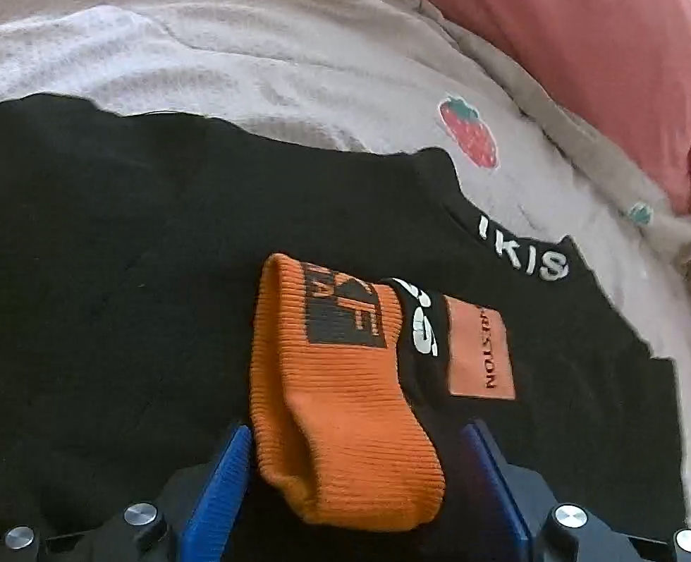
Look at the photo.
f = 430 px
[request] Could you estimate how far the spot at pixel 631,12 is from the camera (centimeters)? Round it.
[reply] 30 cm
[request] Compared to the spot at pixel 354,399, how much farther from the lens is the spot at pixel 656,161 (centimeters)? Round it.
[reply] 29 cm
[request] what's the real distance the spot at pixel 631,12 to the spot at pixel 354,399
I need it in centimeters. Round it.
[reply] 45 cm
